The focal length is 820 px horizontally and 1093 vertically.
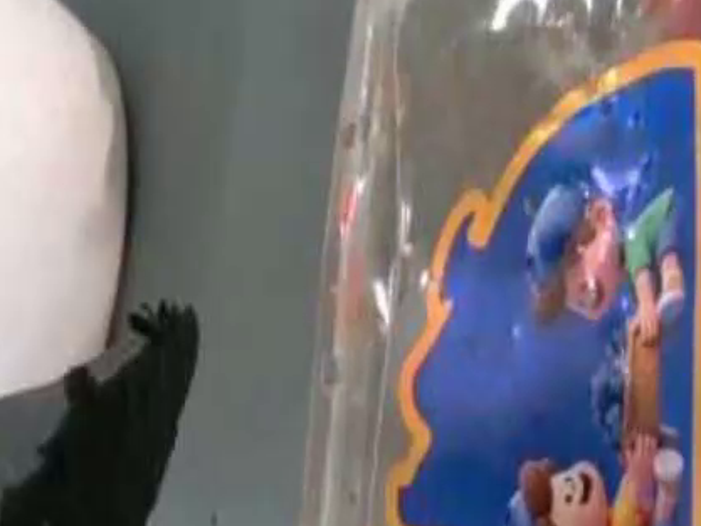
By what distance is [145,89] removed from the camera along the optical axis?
12.00 inches

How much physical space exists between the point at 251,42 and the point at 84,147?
67 millimetres

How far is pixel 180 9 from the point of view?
0.979 feet

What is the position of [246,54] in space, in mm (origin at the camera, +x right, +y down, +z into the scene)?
(-31, -47, 260)

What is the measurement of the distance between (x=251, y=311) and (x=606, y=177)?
0.132 metres

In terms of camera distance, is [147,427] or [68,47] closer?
[147,427]

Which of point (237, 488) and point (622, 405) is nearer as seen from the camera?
point (622, 405)

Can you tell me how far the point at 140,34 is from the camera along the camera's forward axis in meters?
0.318

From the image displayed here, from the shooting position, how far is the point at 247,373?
22.3 cm

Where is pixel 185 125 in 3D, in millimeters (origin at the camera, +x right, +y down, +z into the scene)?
(-52, -33, 278)

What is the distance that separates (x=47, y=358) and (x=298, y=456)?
100mm

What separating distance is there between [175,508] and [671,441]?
6.53 inches

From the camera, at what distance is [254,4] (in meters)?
0.262

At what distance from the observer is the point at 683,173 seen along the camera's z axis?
4.10 inches

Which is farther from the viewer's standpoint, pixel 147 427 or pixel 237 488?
pixel 237 488

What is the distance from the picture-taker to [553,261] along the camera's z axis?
118mm

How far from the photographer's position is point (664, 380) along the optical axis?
0.328 feet
